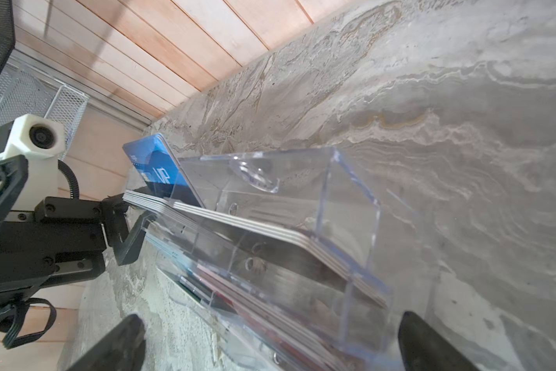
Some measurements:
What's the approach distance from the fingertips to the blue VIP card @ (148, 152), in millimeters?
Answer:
93 millimetres
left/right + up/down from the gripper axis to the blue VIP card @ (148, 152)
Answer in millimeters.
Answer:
left: 74 millimetres, up: 27 millimetres
